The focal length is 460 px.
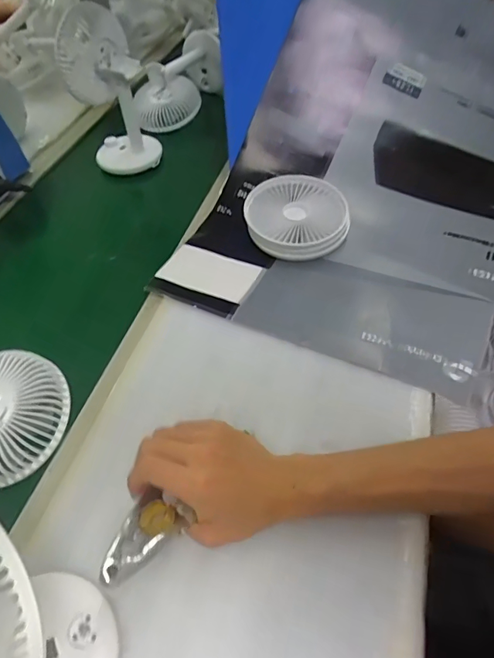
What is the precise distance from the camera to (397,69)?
63.8cm

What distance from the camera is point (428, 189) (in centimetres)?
63.8

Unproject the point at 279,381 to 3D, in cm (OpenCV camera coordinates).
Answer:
(3.5, 5.7, 50.1)

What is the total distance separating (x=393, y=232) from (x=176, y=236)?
0.44 metres

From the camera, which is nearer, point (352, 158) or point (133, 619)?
point (133, 619)

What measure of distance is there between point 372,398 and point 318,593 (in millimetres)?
186

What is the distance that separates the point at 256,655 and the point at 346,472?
14.3 cm

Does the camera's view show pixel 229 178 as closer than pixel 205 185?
Yes

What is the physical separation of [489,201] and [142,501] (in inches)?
22.80

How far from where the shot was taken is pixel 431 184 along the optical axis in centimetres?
63.8

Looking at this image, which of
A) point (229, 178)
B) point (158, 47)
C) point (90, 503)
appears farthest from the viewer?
point (158, 47)

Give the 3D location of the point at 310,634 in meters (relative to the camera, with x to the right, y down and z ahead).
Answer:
(0.046, 0.221, 0.335)

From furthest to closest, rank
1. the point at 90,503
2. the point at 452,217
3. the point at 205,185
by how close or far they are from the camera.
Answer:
the point at 205,185, the point at 452,217, the point at 90,503

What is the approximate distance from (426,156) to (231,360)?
15.90 inches

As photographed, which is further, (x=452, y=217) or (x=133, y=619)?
(x=452, y=217)

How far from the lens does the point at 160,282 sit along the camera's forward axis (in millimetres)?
582

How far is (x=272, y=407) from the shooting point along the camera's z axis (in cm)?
49.5

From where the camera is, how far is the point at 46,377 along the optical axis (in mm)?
455

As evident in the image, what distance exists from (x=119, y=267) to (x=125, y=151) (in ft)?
0.70

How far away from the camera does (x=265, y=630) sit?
337 millimetres

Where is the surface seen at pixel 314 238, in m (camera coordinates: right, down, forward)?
(0.084, -0.112, 0.574)

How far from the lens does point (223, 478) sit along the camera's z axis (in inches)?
13.57

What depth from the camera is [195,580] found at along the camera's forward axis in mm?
351
